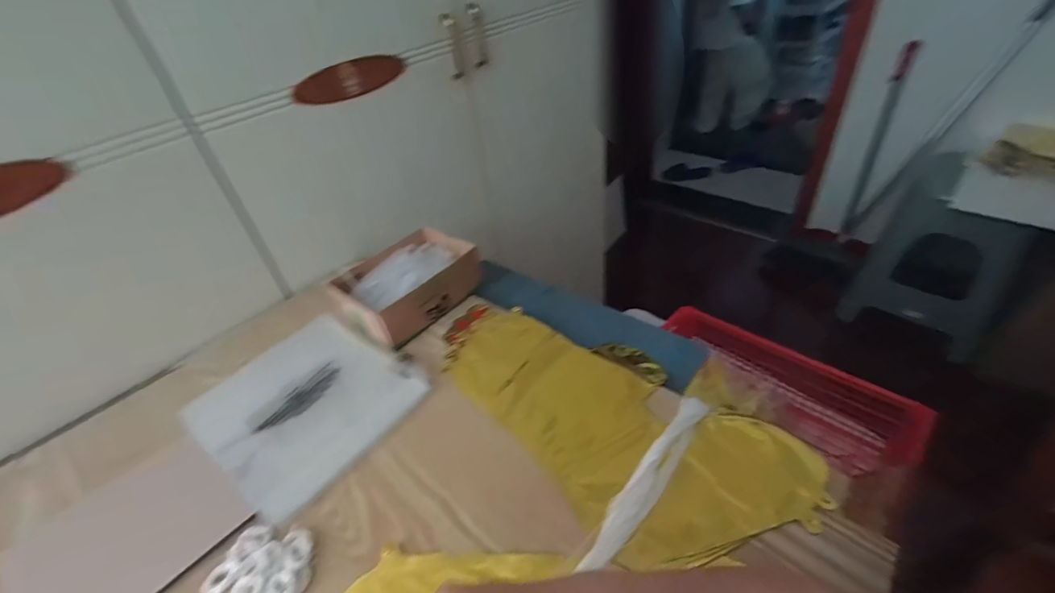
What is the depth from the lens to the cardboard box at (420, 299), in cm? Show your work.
Opposite edges: (354, 320), (476, 246)
Real size across the line of sight ≈ 20.9 cm
Size in the image = √((476 - 354)² + (320 - 246)²) = 143 px
Focal length ≈ 450 px
Depth = focal length · real size / size in the image = 450 · 20.9 / 143 = 65.8 cm
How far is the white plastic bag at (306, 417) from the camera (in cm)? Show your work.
Opposite edges: (255, 511), (421, 368)
Real size across the line of sight ≈ 26.0 cm
Size in the image = √((421 - 255)² + (511 - 368)²) = 219 px
Depth = focal length · real size / size in the image = 450 · 26.0 / 219 = 53.4 cm
